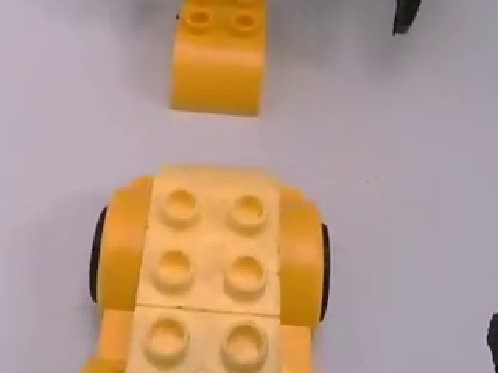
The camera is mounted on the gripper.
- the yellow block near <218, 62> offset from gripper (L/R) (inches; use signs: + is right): +0.5
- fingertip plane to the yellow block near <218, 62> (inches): 5.0
